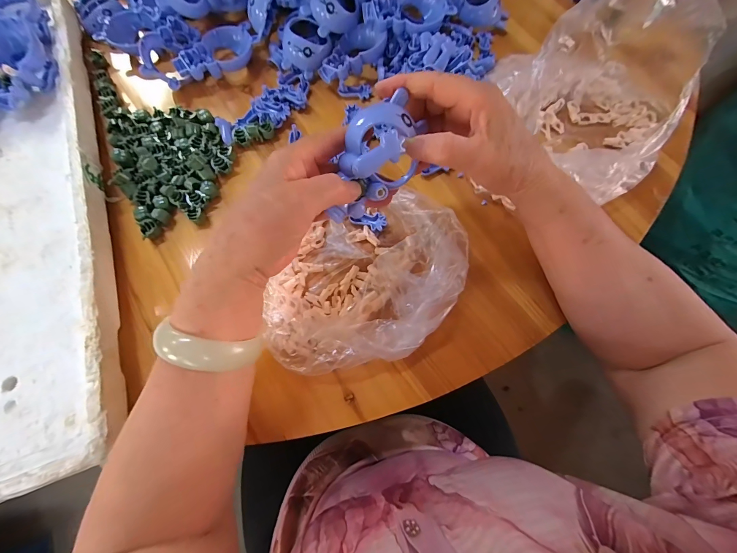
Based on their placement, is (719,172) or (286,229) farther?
(719,172)

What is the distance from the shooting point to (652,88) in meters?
0.37

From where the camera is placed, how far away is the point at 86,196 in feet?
1.00

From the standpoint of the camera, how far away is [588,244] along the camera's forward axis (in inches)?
9.56

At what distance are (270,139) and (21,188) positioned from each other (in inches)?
10.13

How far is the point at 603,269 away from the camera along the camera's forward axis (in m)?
0.25

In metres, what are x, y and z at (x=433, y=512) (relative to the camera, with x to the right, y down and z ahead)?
(0.048, 0.176, 0.233)

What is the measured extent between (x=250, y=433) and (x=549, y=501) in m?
0.24

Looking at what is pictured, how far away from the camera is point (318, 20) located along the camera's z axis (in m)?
0.37

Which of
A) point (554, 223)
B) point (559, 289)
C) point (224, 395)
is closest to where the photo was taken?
point (224, 395)

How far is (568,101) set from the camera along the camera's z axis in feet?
1.21

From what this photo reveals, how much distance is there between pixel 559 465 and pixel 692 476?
0.91m

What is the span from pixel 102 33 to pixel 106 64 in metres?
0.03

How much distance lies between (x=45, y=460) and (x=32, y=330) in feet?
0.38

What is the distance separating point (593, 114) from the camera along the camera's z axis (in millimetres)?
360

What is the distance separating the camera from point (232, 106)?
1.251 feet

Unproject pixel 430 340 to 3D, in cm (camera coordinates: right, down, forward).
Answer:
(5.9, 6.1, 29.5)

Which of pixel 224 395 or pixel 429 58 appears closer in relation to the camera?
pixel 224 395

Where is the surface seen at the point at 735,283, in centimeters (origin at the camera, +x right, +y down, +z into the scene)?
(70.1, 1.3, 59.5)

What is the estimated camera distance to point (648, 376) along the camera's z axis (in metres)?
0.27

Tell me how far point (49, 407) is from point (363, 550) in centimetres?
27.4

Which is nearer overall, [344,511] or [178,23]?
[344,511]

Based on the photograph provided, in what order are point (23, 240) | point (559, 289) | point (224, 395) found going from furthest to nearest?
1. point (23, 240)
2. point (559, 289)
3. point (224, 395)
